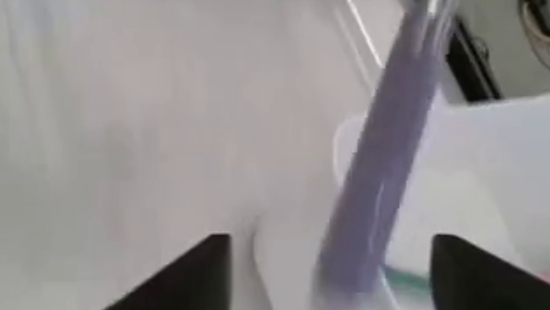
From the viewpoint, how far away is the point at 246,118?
0.972 feet

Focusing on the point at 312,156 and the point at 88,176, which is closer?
the point at 88,176

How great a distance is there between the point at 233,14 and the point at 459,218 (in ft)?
0.571

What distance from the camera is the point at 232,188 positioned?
271mm

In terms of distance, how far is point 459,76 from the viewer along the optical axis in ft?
1.354

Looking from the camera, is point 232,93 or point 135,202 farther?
point 232,93

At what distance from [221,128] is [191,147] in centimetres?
2.2

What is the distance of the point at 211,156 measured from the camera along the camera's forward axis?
0.899ft

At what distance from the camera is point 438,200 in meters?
0.323

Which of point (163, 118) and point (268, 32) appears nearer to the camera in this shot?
point (163, 118)

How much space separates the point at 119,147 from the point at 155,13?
8.6cm

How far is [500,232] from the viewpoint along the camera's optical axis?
13.16 inches

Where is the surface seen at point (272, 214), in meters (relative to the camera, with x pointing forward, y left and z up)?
(0.245, 0.001, -0.026)

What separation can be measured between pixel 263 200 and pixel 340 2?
0.172 metres

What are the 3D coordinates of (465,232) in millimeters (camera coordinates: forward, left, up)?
(323, -108, -44)

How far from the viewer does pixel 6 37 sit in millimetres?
250

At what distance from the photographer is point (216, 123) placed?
0.285 meters

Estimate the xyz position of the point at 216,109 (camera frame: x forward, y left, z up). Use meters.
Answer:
(0.289, 0.029, 0.023)

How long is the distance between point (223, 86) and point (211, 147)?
0.039 metres

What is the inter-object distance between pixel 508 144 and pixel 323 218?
6.31 inches

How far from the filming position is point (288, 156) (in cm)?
29.6
